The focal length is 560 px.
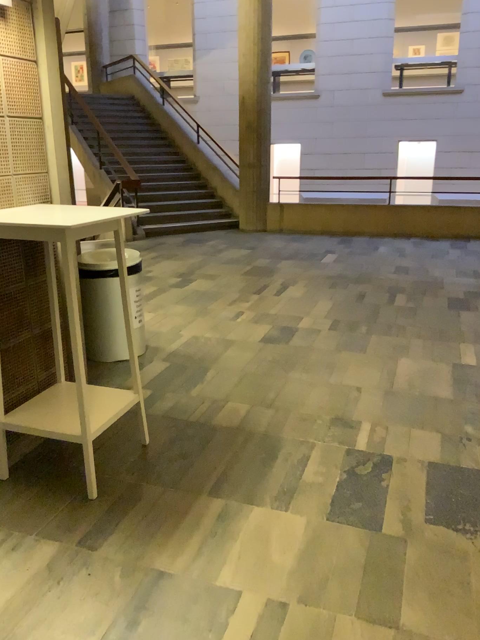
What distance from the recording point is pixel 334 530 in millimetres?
2197

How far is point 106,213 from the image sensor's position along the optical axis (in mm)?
2454

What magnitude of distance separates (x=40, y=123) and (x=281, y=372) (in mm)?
2082

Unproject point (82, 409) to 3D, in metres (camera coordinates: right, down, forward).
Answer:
(-0.66, 0.38, 2.38)

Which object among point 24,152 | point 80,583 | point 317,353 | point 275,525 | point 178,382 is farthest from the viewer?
point 317,353

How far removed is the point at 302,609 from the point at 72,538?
908mm

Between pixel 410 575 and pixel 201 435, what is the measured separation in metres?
1.28

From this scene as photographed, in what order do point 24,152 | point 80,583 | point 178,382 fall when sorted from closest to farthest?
point 80,583
point 24,152
point 178,382

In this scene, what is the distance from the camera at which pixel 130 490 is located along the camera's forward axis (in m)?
2.47

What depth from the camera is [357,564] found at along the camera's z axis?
2.02 meters

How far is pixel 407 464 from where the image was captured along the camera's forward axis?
2.64 meters

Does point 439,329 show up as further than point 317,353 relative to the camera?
Yes

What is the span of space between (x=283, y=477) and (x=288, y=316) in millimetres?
2495

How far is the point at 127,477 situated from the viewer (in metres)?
2.57

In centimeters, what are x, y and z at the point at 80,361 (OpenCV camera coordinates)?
(-66, 17, 232)

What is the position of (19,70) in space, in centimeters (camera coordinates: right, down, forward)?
(-99, -112, 250)

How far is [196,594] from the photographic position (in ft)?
6.22

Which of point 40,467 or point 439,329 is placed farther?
point 439,329

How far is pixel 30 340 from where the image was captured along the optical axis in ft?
8.75

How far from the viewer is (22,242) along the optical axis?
8.42 feet

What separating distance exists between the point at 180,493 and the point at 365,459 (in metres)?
0.88

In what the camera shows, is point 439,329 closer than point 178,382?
No

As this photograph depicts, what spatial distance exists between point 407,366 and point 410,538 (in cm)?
176
